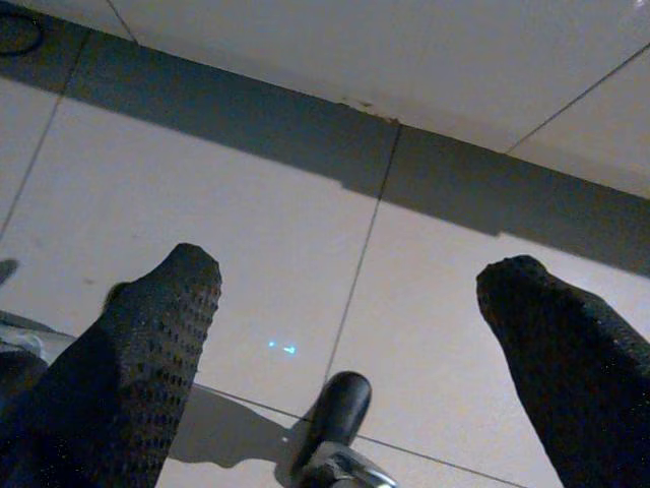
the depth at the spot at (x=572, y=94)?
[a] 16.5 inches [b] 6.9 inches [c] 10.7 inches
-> [a] 16.5 inches
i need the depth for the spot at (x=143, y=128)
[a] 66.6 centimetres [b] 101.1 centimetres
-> [a] 66.6 centimetres
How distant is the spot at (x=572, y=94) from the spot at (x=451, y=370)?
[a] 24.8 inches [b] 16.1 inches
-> [b] 16.1 inches
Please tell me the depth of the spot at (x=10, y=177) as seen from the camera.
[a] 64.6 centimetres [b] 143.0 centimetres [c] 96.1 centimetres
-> [a] 64.6 centimetres
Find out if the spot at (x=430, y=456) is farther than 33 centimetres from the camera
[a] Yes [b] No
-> [a] Yes
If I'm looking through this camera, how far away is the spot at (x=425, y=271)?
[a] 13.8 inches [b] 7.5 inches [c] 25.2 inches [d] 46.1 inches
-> [c] 25.2 inches
